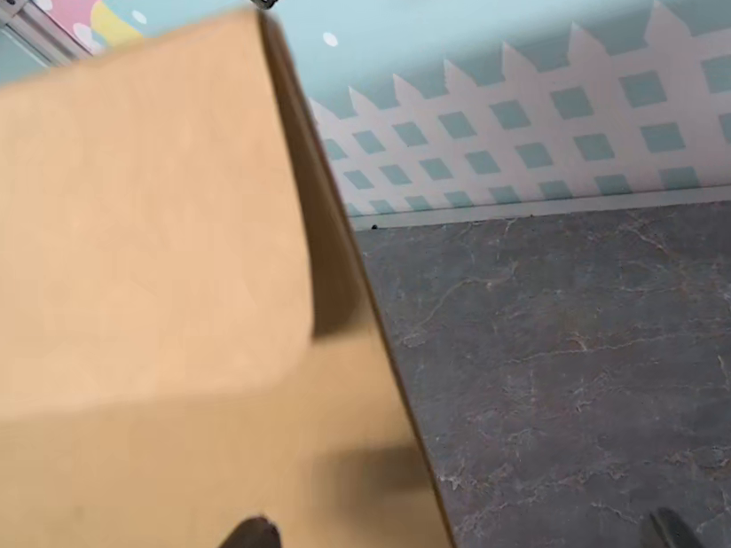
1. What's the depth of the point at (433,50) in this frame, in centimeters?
Approx. 49.0 centimeters
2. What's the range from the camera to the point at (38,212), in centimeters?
Approx. 9.7 centimeters
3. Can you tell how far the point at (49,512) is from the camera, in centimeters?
Approx. 13.3 centimeters
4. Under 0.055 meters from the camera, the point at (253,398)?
No
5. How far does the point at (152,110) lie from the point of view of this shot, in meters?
Approx. 0.084 meters
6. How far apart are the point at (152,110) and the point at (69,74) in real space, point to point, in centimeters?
Approx. 1.2 centimeters
